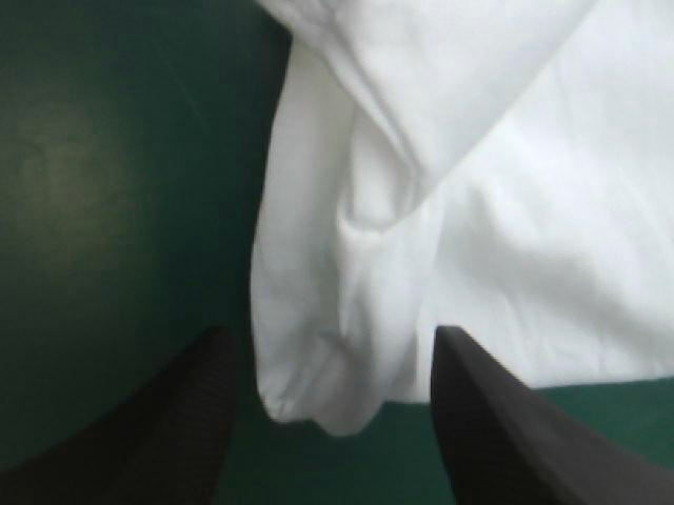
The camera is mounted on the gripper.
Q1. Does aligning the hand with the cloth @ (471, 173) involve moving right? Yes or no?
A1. yes

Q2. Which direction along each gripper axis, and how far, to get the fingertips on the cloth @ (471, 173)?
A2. 33 mm right / 38 mm up / 26 mm forward

